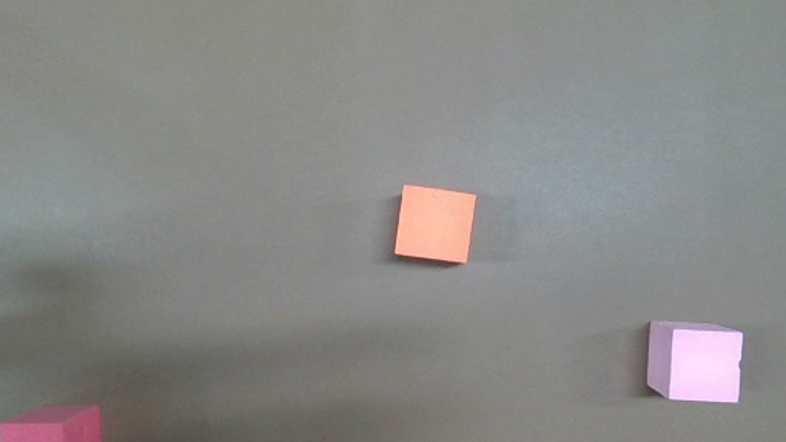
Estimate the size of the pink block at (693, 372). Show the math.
Actual size ≈ 6.5 cm
Endpoints: (692, 399), (696, 324)
Size in the image = √((696 − 692)² + (399 − 324)²) = 75 px
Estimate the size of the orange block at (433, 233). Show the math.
Actual size ≈ 6.0 cm
Endpoints: (430, 259), (440, 189)
Size in the image = √((440 − 430)² + (259 − 189)²) = 71 px
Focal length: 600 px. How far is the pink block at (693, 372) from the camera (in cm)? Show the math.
Depth = focal length × actual size / size in the image = 600 × 6.5 / 75 = 52.0 cm
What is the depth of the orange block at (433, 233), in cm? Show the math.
Depth = focal length × actual size / size in the image = 600 × 6.0 / 71 = 50.7 cm
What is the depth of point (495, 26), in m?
0.550
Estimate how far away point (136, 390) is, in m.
0.583
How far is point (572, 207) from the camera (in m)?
0.559
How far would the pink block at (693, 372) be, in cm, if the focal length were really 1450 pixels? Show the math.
Depth = focal length × actual size / size in the image = 1450 × 6.5 / 75 = 125.7 cm
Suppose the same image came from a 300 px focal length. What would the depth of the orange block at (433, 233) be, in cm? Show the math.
Depth = focal length × actual size / size in the image = 300 × 6.0 / 71 = 25.4 cm
